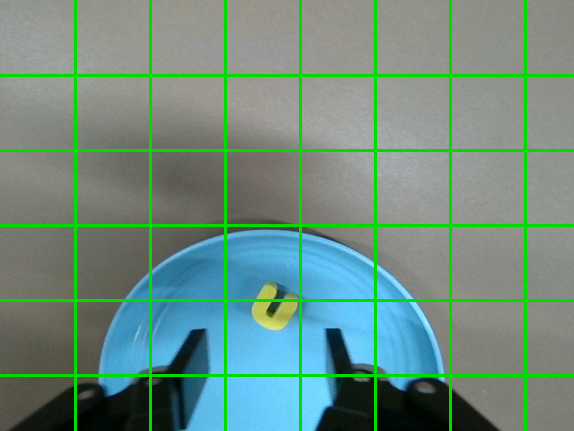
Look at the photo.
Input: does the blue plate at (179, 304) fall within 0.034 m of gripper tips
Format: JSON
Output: {"answer": false}
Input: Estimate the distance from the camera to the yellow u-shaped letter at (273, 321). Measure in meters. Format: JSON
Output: {"answer_m": 0.195}
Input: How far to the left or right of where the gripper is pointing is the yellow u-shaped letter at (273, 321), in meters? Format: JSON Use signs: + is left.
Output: {"left_m": -0.003}
